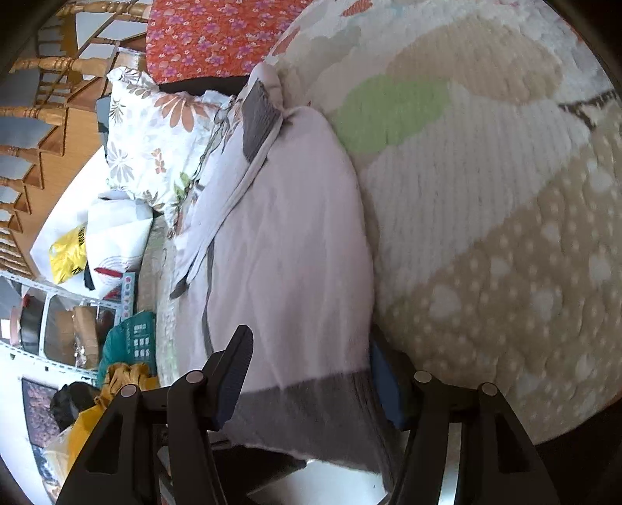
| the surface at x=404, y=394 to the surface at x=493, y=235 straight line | 6.9 centimetres |
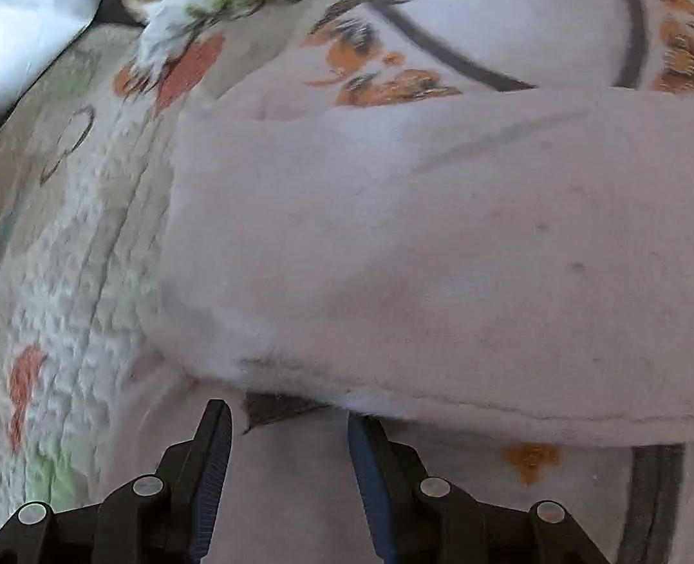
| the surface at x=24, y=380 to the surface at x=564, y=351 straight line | 35.8 centimetres |
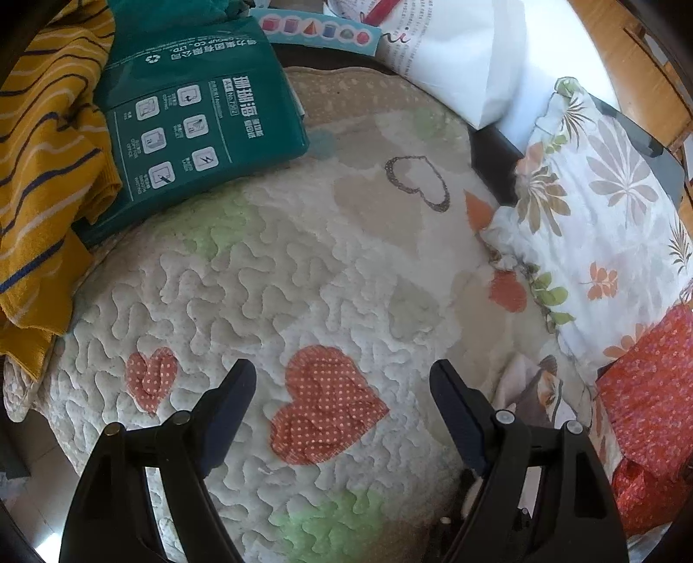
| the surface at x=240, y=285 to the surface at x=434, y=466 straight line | 23.7 centimetres |
